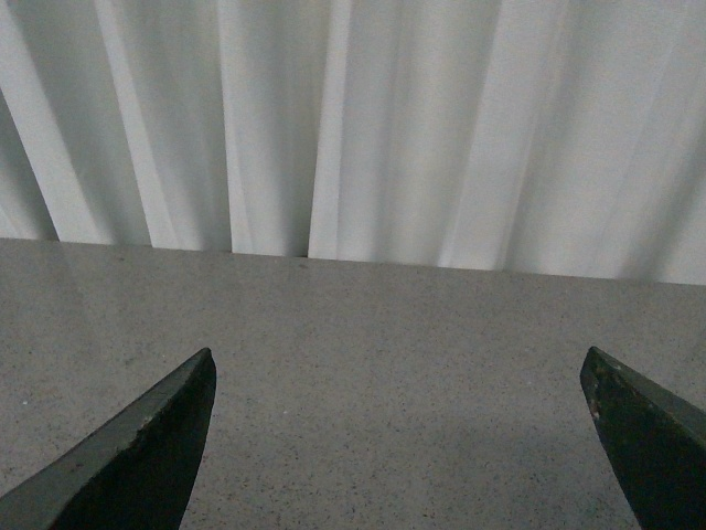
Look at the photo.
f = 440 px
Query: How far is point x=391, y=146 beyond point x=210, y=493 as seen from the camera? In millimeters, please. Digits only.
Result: 239
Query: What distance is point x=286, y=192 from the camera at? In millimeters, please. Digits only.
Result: 656
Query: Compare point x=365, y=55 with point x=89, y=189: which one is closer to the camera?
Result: point x=365, y=55
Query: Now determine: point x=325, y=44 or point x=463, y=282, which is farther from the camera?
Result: point x=463, y=282
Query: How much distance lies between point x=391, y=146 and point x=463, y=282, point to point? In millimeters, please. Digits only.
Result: 223
